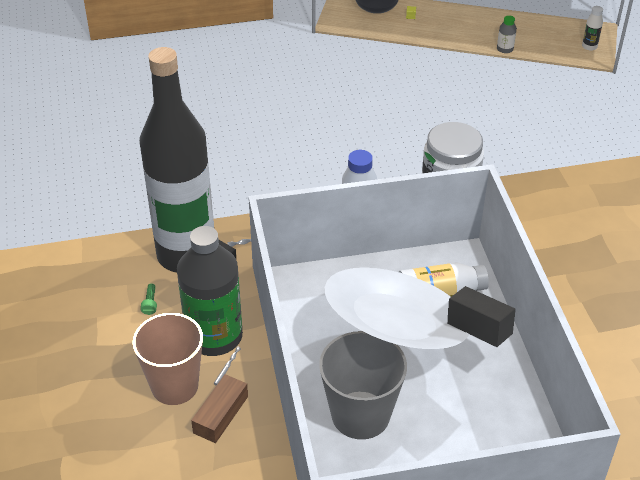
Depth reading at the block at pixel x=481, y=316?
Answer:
1147 millimetres.
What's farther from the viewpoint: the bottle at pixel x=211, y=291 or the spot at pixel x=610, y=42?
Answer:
The spot at pixel x=610, y=42.
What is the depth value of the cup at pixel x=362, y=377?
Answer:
1196 millimetres.
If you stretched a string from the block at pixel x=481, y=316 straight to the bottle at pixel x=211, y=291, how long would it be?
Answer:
292 millimetres.
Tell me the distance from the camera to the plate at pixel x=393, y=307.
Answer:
1210 millimetres.
